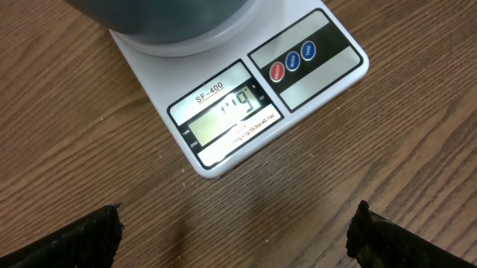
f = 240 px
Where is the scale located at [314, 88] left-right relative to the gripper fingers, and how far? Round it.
Looks like 5 cm to the right.
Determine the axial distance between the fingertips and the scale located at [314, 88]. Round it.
10 cm more.
